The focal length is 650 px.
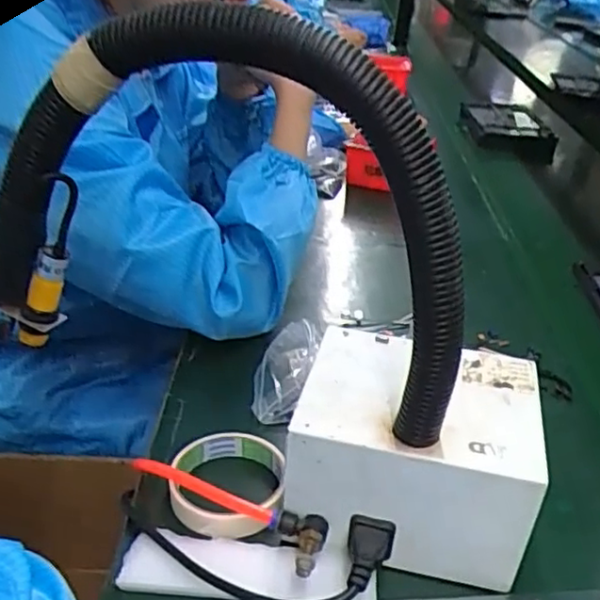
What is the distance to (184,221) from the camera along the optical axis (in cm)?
61.0

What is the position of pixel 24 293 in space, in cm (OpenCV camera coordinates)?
(-17.0, -0.4, 40.8)

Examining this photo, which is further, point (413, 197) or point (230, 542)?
point (230, 542)

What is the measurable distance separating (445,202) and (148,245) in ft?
1.101

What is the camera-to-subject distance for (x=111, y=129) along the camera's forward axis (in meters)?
0.586

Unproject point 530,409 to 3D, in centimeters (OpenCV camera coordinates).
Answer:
(15.0, 7.1, 41.8)

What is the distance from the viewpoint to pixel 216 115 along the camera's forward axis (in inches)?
33.07

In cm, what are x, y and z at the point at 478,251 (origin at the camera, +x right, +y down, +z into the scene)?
(22.8, -6.1, 82.7)

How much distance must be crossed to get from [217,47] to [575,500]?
0.413 m

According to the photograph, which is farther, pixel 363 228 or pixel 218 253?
pixel 363 228

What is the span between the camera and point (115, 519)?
2.539 ft

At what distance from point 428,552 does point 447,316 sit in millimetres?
168

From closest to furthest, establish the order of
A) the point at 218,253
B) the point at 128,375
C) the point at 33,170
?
the point at 33,170, the point at 218,253, the point at 128,375

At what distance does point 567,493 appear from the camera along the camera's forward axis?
1.634ft

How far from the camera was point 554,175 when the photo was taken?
90.09 inches

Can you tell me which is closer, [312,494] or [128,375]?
[312,494]

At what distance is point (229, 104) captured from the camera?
80.8 centimetres

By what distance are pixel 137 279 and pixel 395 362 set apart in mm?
263

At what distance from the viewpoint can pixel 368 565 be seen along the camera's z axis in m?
0.386

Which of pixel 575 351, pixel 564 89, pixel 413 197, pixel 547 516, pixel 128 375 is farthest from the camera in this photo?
pixel 564 89

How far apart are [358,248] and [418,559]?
51.4 centimetres

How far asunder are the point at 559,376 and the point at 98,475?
52.3 centimetres

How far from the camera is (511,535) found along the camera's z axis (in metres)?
0.392
